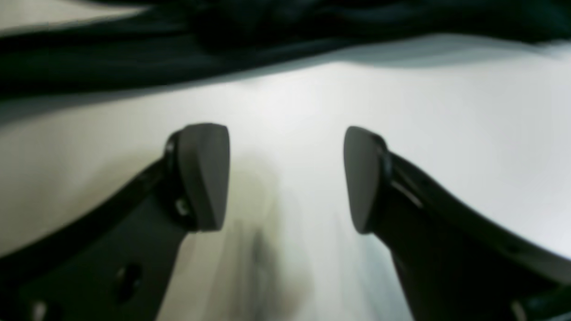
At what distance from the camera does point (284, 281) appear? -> 0.135 m.
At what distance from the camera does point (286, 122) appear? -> 0.164 m.
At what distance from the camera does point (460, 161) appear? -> 0.146 m.
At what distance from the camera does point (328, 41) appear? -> 0.182 m.
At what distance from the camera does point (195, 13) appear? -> 0.198 m.
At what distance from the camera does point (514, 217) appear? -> 0.133 m.
